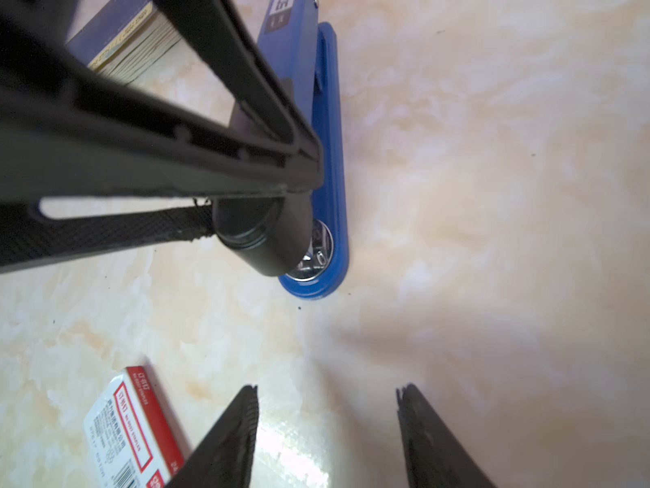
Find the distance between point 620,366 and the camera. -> ~8.6 cm
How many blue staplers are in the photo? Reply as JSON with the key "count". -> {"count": 1}
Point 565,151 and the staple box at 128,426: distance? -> ~23.2 cm
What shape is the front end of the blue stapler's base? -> Rounded
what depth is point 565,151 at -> ~10.7 cm
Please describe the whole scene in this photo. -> A blue stapler rests on a pale, marbled surface, with a black gripper reaching over its front end. A small red and white box lies at the lower left, and part of a dark blue object with a layered edge shows at the upper left. Two dark finger tips poke in from the bottom edge.
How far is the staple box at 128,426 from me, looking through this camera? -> ~13.9 cm
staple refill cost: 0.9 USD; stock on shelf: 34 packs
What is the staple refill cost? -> The staple refill cost is 0.9 USD.
